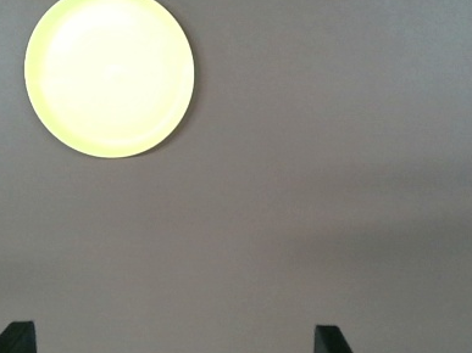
Q1. So is the yellow plate @ (109, 72) left of the fingers, or right of them?
A1. left

Q2. In the tool frame, where vertically is the yellow plate @ (109, 72) compared with the gripper's line of pointing? In mm, please.
A2. up: 119

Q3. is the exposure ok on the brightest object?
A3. No, it's overexposed and washed out to near white in places.

Q4. Suppose you drive the end effector forward by 200 millimeters. Would you still come up short of the yellow plate @ (109, 72)?
A4. yes

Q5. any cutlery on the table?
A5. No, none in view.

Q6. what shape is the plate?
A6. The plate is round.

